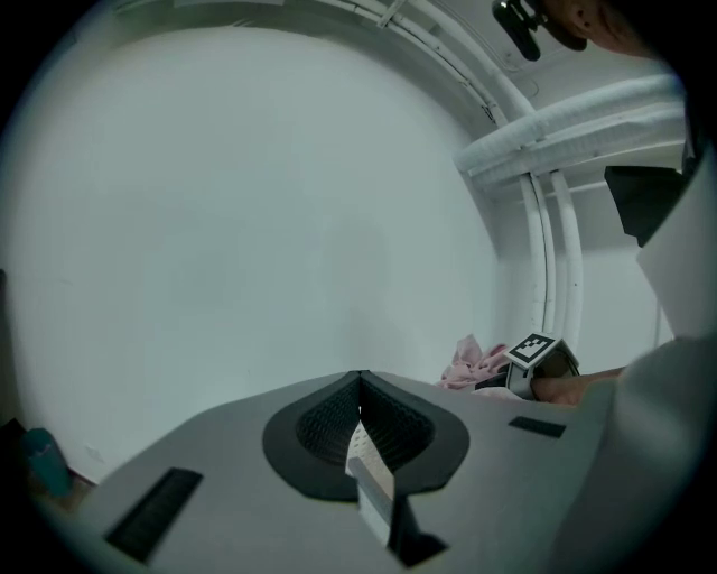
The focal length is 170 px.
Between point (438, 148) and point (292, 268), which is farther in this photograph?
point (438, 148)

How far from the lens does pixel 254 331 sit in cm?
32.2

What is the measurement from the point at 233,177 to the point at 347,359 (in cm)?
52.5

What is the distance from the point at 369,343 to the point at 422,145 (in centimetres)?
83.7

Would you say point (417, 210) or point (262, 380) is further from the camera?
point (417, 210)

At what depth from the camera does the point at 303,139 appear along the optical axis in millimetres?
365

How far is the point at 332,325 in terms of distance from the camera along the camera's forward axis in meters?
0.403

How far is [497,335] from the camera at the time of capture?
2.931ft

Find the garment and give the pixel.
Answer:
[472,364]

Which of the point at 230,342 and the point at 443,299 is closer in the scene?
the point at 230,342

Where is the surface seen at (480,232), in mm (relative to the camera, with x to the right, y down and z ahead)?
(659, -297, 779)

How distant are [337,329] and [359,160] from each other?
491 mm

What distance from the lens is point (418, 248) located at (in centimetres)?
54.5

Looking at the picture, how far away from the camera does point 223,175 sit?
0.284 metres

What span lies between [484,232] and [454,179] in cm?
35.1

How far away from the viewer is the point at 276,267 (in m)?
0.346

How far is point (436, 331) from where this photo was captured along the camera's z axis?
588 millimetres

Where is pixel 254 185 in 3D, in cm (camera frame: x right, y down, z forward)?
(-23.8, -23.4, 31.9)
